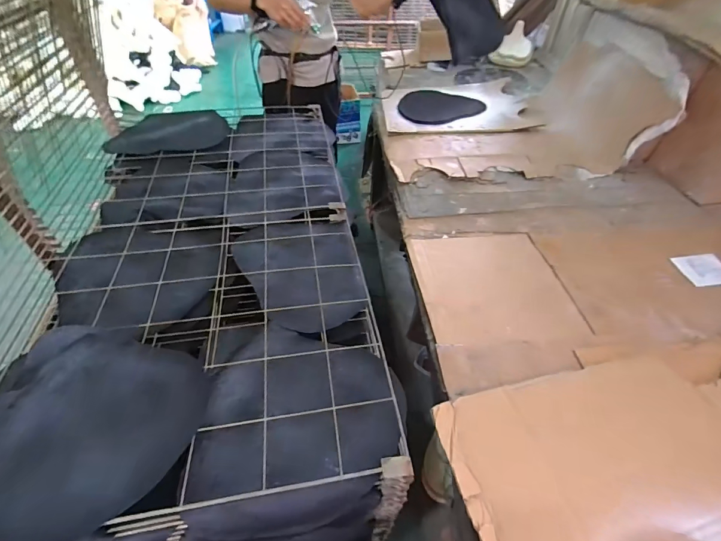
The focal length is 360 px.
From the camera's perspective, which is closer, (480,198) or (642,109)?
(480,198)

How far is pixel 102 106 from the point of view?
1.190 m

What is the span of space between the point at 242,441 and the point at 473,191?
3.250 ft

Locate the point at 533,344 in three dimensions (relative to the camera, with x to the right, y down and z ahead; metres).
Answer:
(0.380, 0.162, 0.796)

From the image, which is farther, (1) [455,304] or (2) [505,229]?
(2) [505,229]

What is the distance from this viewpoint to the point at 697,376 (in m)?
0.753

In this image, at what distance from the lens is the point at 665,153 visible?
4.281 ft

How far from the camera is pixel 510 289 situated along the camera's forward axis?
2.982 ft

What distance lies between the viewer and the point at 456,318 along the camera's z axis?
0.838m

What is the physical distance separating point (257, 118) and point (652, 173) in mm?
1408

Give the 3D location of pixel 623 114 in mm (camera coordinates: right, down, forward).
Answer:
(983, -582, 1352)

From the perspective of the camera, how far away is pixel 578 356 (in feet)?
2.493

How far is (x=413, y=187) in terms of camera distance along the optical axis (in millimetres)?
1197

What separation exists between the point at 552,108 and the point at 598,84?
0.219m

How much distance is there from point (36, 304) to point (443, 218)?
40.70 inches

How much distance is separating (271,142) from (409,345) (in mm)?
892

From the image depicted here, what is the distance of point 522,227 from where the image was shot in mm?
1087

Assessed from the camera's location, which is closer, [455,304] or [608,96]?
[455,304]

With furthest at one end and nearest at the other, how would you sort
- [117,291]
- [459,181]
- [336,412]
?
[459,181] → [117,291] → [336,412]

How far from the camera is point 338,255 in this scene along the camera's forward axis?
83.0cm

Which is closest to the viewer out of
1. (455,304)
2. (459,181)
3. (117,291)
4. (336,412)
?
(336,412)

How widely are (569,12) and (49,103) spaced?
2.124m

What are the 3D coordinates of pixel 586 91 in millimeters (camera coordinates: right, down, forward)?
(936, -743, 1502)
